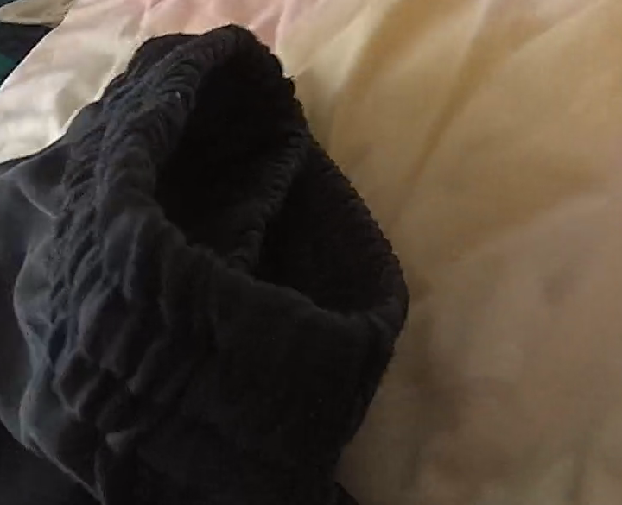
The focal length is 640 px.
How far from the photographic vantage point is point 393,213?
9.04 inches

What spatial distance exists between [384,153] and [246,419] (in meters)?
0.167

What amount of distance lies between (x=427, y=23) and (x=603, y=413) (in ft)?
0.637

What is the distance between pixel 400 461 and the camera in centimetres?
17.0

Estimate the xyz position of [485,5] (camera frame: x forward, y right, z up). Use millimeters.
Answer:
(261, 79, 109)

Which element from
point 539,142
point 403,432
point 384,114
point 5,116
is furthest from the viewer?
point 5,116

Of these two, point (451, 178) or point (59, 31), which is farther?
point (59, 31)

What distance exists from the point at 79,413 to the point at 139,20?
0.471m

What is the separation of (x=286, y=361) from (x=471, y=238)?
0.379 ft

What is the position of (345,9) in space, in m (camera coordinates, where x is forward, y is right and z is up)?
(0.331, 0.022, 0.131)

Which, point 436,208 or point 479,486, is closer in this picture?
point 479,486

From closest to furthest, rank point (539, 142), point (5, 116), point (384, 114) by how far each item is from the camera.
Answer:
point (539, 142) < point (384, 114) < point (5, 116)

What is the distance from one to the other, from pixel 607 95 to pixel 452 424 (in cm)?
12.1

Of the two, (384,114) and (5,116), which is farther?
(5,116)

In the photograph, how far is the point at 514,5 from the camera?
0.820 ft

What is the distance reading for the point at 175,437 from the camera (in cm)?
10.1

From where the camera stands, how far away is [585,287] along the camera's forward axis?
0.554ft

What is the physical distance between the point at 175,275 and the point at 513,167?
14.3 centimetres

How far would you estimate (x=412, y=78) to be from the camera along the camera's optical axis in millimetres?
266

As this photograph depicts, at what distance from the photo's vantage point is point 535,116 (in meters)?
0.212

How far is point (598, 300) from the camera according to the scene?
0.165 meters

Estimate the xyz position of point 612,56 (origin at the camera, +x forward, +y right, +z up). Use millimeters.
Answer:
(202, 107, 71)

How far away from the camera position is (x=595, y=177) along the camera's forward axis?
184 mm
